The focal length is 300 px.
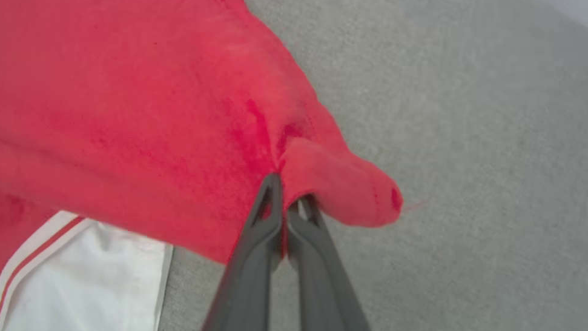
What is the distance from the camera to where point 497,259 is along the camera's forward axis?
0.203 metres

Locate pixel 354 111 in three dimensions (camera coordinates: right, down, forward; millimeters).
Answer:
(42, -38, 206)

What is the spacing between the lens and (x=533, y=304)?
0.203 m

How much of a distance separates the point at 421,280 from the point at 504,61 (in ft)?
0.598

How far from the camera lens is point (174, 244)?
0.573 ft

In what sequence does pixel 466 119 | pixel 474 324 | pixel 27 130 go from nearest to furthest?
pixel 27 130 < pixel 474 324 < pixel 466 119

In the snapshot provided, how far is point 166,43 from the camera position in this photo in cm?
19.7

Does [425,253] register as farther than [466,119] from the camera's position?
No

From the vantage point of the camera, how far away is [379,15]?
22.5 centimetres

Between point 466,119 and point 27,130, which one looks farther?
point 466,119

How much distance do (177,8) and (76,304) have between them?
0.201 meters

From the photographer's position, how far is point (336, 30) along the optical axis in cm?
21.7

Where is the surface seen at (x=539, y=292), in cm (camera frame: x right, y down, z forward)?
(17.0, 8.8, 20.5)

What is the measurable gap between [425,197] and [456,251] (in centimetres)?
4.1

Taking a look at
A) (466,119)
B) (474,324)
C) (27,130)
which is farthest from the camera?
(466,119)

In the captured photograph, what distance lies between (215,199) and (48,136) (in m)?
0.113

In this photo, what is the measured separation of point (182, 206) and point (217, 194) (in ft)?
0.072

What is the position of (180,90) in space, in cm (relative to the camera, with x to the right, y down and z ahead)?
(-7.5, -5.0, 19.1)

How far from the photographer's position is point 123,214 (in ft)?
0.560

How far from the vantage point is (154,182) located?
7.00 inches

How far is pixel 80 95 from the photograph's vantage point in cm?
18.3

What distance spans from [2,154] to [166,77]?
110 millimetres
